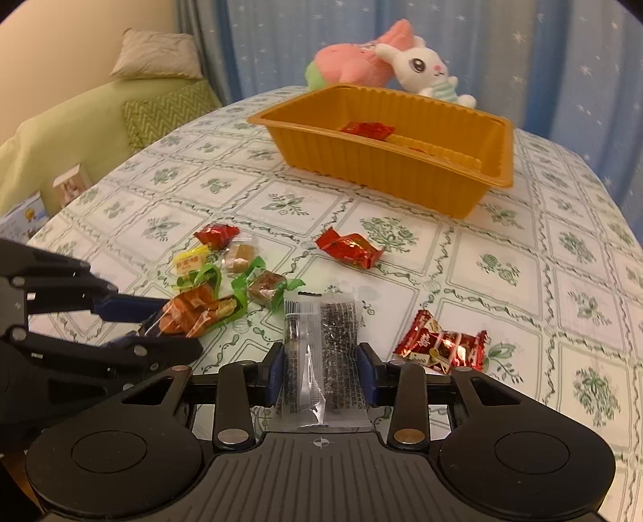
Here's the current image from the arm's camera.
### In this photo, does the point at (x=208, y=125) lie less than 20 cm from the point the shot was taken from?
no

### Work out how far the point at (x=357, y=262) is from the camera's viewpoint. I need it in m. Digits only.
0.208

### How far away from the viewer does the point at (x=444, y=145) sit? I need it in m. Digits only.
0.361

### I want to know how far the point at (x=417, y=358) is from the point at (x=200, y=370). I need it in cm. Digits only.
12.6

